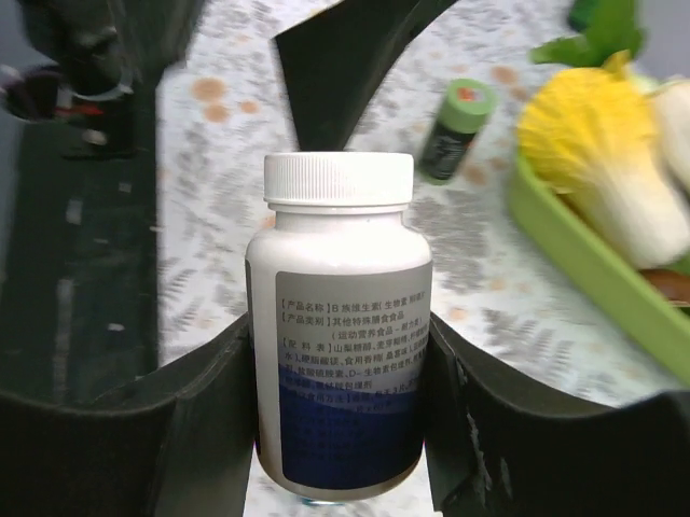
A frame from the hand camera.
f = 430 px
Which has more distance from the camera: the surface at (161, 170) or the surface at (389, 59)?
The surface at (161, 170) lies farther out.
What is the depth value of the surface at (258, 225)?
About 424 mm from the camera.
Checking: how far is the surface at (29, 56) from my camera right now?
Roughly 490 mm.
Distance, the surface at (467, 299) to the surface at (239, 295)?
I get 218 mm.
